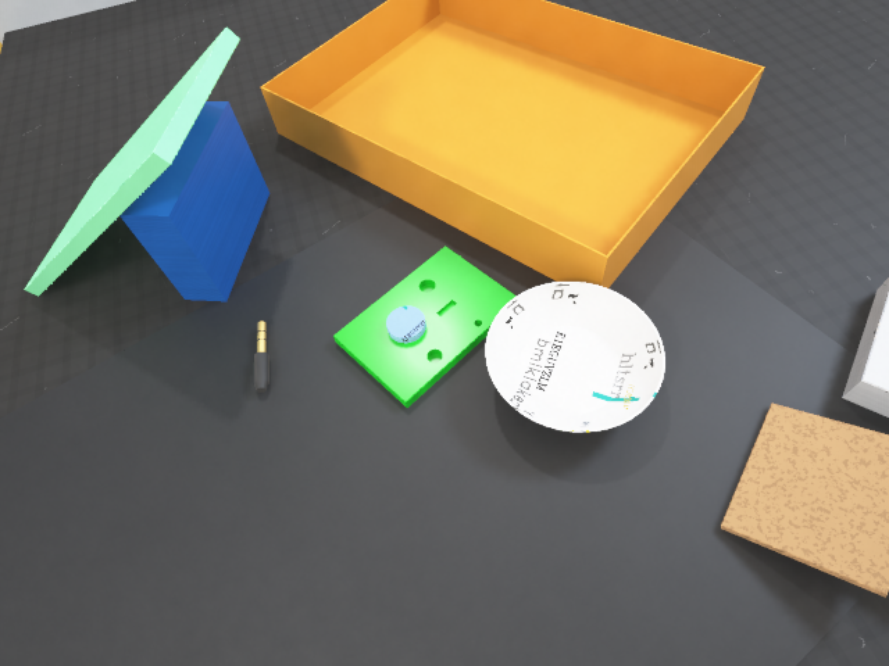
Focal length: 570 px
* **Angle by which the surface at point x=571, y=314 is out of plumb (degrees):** 50
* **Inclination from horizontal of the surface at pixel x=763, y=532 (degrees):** 19
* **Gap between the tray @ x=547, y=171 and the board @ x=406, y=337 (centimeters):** 2.6
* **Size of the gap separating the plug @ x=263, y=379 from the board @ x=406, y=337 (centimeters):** 4.9
